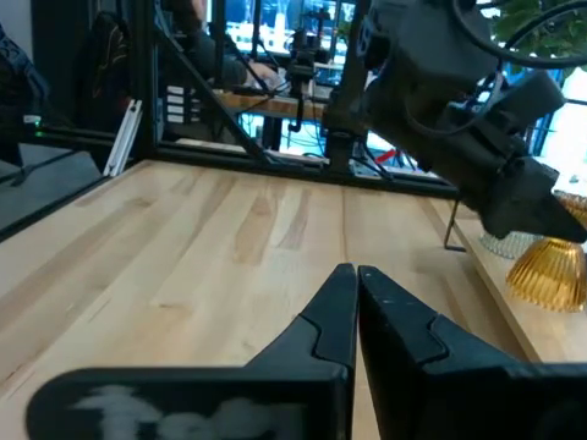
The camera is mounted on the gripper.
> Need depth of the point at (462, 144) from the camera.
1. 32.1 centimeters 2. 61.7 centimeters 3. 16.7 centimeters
1
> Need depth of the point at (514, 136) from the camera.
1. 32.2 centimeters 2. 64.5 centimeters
1
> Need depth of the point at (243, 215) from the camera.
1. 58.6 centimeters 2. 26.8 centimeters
1
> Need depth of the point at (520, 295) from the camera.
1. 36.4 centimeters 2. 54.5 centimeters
1
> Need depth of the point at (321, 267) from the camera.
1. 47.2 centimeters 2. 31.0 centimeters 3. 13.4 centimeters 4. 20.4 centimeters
1
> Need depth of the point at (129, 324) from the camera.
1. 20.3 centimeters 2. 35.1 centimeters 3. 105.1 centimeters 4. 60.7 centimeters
2
